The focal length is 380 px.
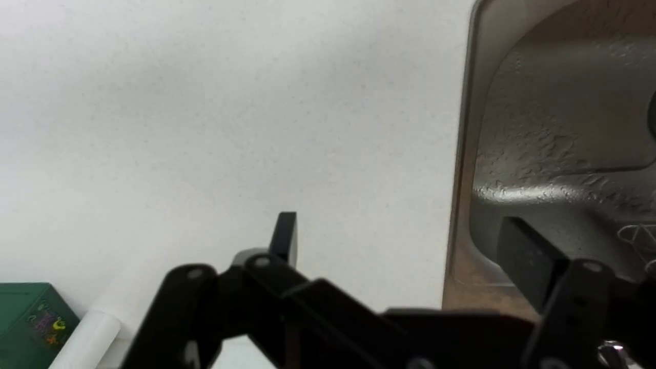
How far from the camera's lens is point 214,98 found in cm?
40.3

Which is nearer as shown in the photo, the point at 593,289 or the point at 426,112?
the point at 593,289

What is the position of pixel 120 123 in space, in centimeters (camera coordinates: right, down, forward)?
(-24.1, -7.2, 43.2)

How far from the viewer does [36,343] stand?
59.5 centimetres

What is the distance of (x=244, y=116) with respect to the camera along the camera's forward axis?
1.348ft

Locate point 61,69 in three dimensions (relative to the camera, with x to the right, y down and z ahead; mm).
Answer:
(-286, -124, 401)

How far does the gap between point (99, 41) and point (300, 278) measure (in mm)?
393

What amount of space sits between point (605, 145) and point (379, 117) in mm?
445

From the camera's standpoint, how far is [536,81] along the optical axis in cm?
56.0

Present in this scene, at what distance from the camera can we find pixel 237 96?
39.8cm

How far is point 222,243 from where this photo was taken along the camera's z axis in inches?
20.76

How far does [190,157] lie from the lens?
0.450 meters

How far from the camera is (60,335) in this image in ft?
2.098

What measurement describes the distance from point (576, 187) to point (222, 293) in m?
0.700

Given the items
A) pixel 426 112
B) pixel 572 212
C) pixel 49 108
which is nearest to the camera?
pixel 426 112

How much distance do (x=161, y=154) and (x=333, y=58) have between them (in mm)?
238

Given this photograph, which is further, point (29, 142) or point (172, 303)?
point (29, 142)

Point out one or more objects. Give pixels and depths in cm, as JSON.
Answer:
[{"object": "green box", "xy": [31, 323], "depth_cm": 58.7}]
